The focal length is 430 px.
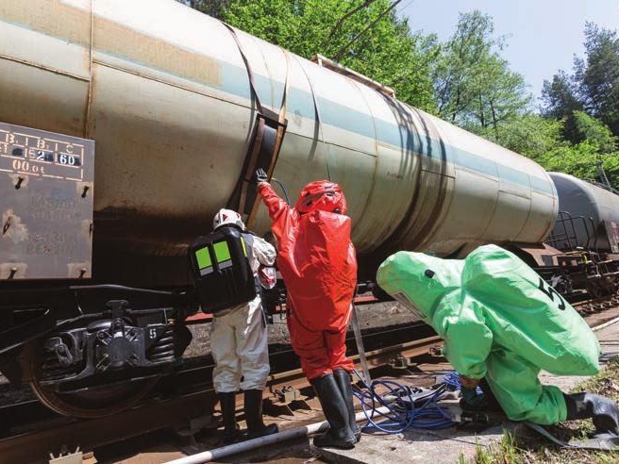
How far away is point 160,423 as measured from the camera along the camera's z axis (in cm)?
308

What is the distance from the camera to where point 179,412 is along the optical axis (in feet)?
10.3

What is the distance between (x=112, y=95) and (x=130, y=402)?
2.06 meters

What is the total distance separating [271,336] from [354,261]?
506 cm

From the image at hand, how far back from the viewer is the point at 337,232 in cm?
261

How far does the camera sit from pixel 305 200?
282 centimetres

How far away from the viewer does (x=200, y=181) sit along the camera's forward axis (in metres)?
3.04

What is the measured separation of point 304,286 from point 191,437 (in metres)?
1.39

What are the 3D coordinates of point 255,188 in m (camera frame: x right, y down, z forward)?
(-0.42, -0.34, 3.28)

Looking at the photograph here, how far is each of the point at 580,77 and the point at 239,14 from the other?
53.6 metres

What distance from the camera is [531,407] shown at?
2.41 metres

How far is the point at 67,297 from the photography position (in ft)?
8.38

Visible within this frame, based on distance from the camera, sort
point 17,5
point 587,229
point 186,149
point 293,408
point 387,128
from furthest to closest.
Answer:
point 587,229
point 387,128
point 293,408
point 186,149
point 17,5

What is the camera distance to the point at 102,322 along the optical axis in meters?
2.57

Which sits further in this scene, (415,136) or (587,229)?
(587,229)

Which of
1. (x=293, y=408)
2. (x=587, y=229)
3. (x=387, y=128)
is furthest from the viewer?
(x=587, y=229)

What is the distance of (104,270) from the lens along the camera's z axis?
3139mm

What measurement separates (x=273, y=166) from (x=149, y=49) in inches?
45.9

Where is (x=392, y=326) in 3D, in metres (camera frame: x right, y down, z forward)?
(1.57, 1.81, 8.25)

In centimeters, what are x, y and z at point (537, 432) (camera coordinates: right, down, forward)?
(130, 115, 249)

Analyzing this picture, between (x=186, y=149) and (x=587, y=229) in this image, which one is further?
(x=587, y=229)

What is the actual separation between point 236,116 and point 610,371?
3939 millimetres

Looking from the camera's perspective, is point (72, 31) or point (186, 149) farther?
point (186, 149)
